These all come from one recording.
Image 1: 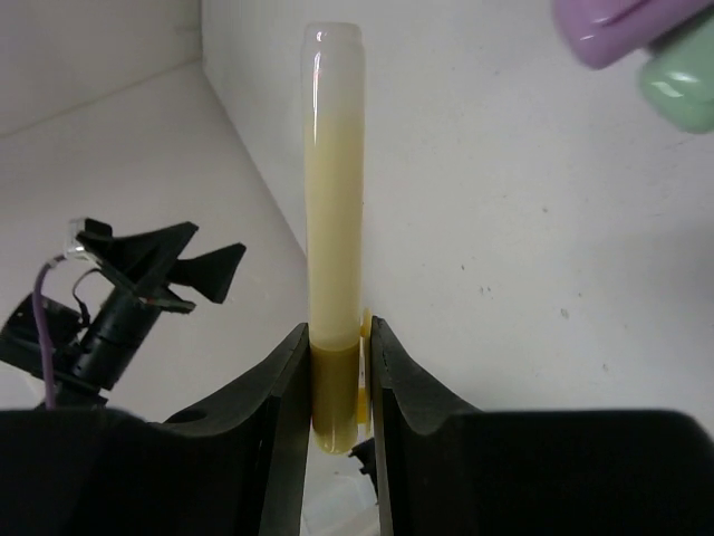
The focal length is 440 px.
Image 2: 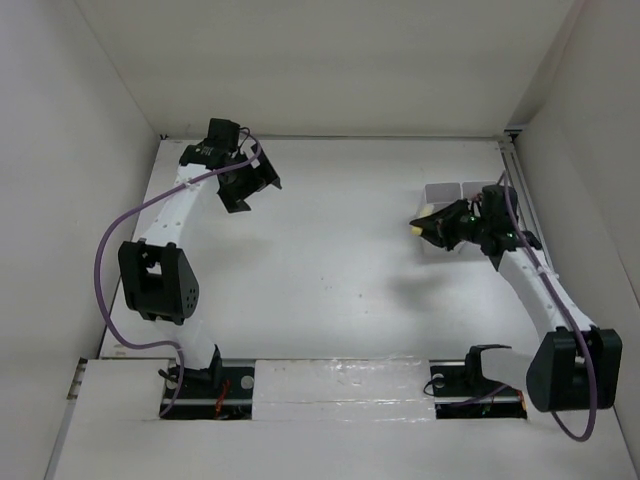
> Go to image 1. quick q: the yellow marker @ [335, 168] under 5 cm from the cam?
no
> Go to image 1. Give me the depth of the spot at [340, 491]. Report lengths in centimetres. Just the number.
58.1
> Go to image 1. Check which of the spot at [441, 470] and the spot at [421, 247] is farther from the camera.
spot at [421, 247]
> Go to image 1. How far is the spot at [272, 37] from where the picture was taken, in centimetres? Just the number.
50.9
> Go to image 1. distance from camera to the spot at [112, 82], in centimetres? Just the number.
79.5
